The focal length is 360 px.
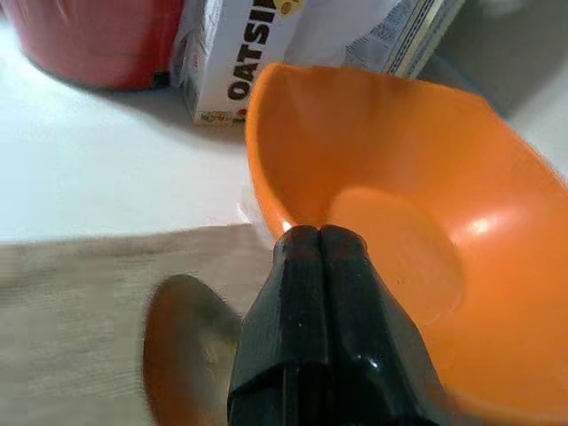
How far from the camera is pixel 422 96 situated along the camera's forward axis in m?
0.218

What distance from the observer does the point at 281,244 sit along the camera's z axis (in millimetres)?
93

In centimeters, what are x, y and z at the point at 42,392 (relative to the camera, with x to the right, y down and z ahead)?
(-7.7, 5.6, 11.3)

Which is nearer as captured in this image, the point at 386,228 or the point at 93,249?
the point at 93,249

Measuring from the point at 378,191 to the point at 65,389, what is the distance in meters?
0.184

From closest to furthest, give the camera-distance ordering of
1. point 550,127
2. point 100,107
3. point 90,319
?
1. point 90,319
2. point 100,107
3. point 550,127

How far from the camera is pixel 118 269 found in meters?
0.145

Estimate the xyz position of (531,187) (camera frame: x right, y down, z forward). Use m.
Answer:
(0.139, -0.015, 0.204)

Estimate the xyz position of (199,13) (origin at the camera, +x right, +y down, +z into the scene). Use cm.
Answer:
(-4.5, -10.4, 18.5)

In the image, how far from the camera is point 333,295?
66 millimetres

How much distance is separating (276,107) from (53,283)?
116 mm

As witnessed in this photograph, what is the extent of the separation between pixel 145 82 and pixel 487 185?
218mm

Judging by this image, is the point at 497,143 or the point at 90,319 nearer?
the point at 90,319

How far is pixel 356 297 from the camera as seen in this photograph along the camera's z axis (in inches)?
2.54

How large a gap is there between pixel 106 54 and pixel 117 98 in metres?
0.026

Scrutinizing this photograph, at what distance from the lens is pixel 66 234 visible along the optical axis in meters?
0.149

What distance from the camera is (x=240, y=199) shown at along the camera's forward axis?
194 mm

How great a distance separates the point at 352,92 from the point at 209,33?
0.270 feet

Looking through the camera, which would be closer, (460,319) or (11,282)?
(11,282)

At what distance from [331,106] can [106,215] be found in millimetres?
125

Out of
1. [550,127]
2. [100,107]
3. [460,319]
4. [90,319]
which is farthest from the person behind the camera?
[550,127]

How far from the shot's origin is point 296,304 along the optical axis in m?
0.063

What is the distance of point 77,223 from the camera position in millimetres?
154
